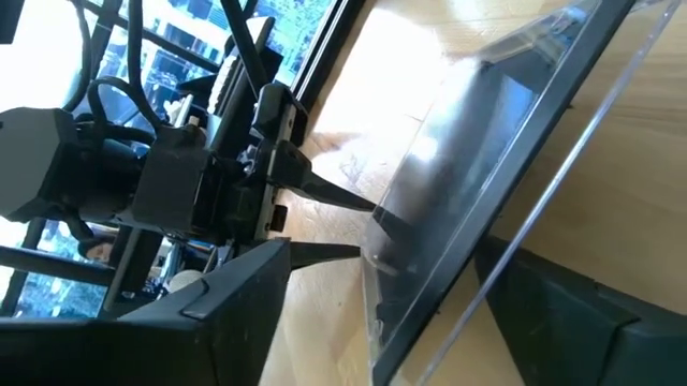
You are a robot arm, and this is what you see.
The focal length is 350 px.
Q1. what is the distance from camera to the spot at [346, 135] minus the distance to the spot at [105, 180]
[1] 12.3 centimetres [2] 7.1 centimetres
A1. 1

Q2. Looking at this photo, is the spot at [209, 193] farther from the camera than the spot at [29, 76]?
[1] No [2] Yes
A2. 1

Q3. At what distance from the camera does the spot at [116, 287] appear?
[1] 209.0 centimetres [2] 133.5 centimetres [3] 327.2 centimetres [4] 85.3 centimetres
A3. 4

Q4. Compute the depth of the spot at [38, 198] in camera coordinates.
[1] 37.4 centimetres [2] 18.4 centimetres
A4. 2

